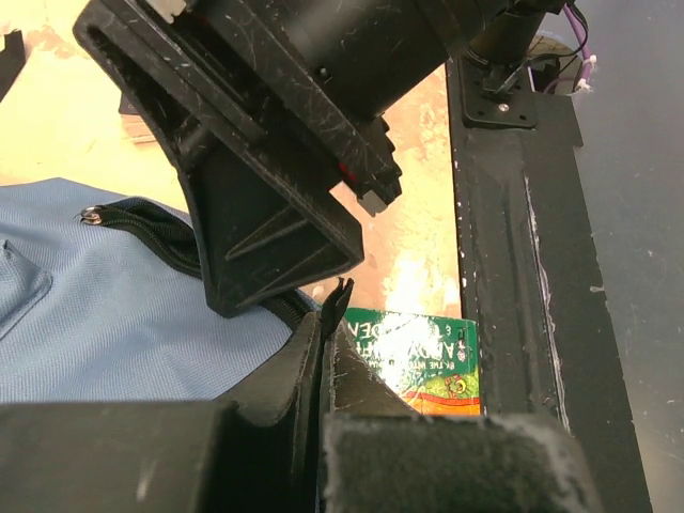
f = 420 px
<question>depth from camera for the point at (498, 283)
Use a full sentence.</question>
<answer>Measured from the camera, the point at (498, 283) is 12.5 in away.</answer>
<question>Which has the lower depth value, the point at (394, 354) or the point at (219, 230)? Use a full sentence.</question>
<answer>Between the point at (394, 354) and the point at (219, 230), the one closer to the camera is the point at (219, 230).</answer>
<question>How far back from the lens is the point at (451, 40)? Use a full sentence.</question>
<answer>The camera is separated from the point at (451, 40) by 4.8 in.</answer>
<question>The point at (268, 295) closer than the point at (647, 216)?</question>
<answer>Yep</answer>
